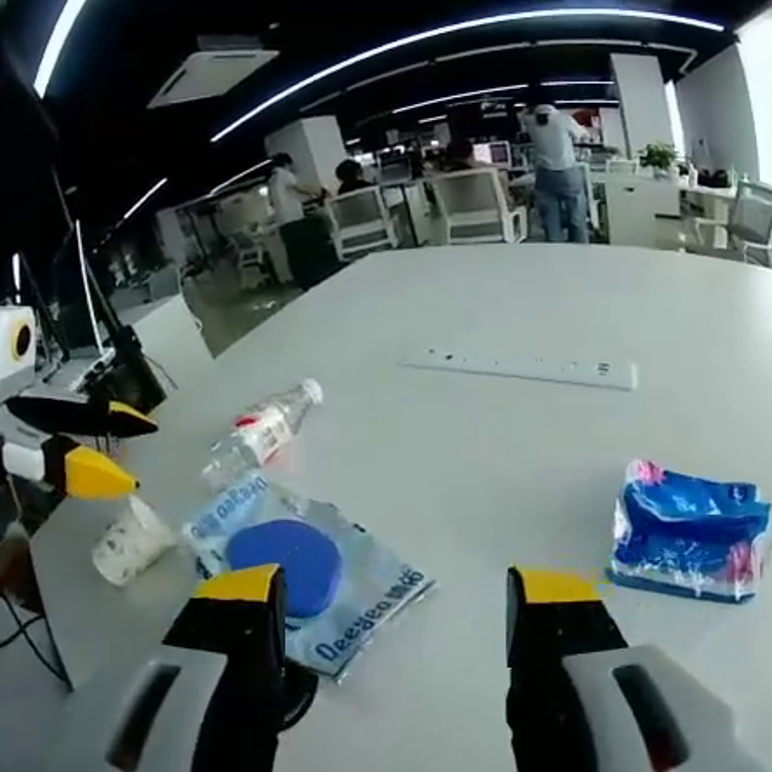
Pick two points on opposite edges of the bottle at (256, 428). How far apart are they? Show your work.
Actual size ≈ 5.6 cm
Edge pixels: (242, 414), (279, 451)
Size in pixels = √((279 − 242)² + (451 − 414)²) = 52 px
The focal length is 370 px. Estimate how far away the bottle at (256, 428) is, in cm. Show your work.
Depth = focal length × actual size ÷ size in pixels = 370 × 5.6 ÷ 52 = 39.8 cm
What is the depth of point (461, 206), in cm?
211.6
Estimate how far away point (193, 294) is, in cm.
437.6
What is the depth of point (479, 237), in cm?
215.0
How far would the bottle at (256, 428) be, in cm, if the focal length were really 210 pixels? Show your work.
Depth = focal length × actual size ÷ size in pixels = 210 × 5.6 ÷ 52 = 22.6 cm
